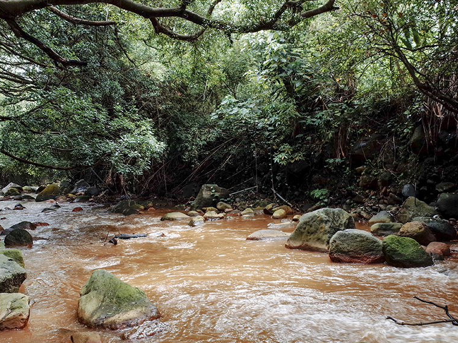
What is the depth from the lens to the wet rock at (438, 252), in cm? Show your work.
Opposite edges: (425, 250), (450, 250)
True size across the view: about 34.8 cm
Size in the image = 450 - 425 = 25 px
Focal length: about 330 px
Depth = focal length * true size / size in the image = 330 * 34.8 / 25 = 459.4 cm
